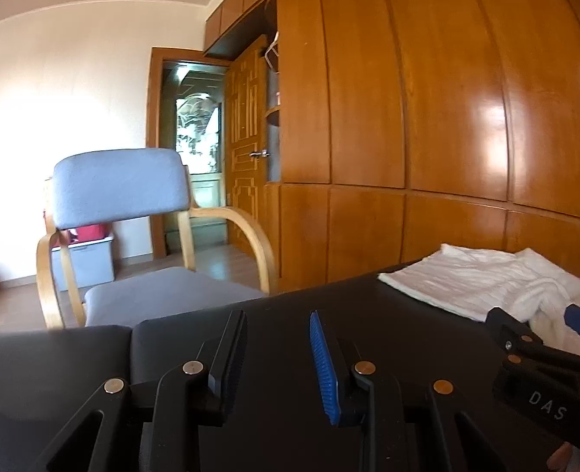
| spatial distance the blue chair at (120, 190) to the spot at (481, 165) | 114.9 cm. |
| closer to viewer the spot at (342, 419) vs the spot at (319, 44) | The spot at (342, 419). |
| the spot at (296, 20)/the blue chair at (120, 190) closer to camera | The blue chair at (120, 190). |
